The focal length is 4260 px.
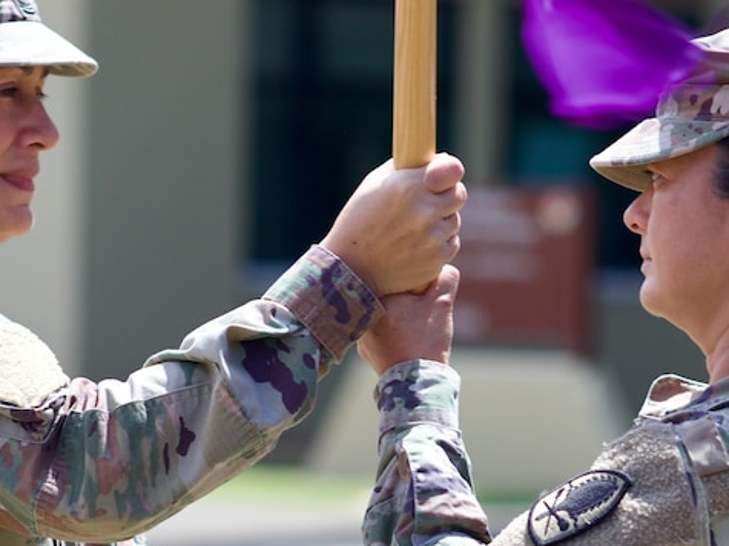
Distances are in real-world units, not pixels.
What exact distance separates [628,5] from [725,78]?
380 mm

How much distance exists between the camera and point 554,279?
32.5 meters

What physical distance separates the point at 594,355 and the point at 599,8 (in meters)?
27.6

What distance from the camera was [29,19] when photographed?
235 inches

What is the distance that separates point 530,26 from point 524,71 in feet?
116

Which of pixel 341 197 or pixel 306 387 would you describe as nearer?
pixel 306 387

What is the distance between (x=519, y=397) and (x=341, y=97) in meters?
7.35

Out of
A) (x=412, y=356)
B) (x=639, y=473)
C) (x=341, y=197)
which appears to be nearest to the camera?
(x=639, y=473)

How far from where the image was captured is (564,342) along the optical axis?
32.5m

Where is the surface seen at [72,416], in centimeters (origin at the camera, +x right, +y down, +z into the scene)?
(-36, 18, 526)

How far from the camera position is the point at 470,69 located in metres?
40.0

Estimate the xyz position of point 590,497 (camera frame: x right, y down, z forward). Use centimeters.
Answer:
(25, 25, 473)

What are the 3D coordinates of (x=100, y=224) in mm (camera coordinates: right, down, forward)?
(-2287, -418, 36928)

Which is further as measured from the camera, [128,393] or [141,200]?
[141,200]

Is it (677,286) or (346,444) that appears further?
(346,444)

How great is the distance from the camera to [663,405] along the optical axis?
5.19 metres

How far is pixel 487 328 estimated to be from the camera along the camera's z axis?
33.4 meters

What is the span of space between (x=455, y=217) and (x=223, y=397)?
27.8 inches

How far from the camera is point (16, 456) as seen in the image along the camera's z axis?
517 cm

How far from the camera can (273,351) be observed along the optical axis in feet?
18.0

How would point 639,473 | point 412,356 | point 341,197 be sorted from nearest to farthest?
point 639,473 < point 412,356 < point 341,197

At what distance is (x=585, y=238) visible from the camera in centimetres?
3205

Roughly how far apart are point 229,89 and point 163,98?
0.84m
